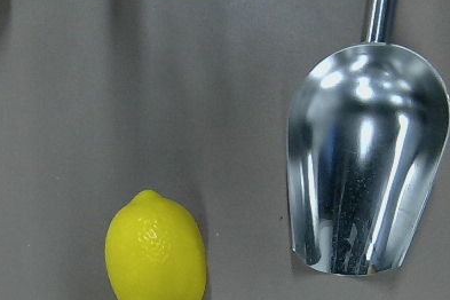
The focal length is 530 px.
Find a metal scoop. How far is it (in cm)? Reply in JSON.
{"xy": [371, 110], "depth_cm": 32.8}
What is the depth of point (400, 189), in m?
0.332
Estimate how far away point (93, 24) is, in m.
0.394
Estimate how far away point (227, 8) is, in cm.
38.1
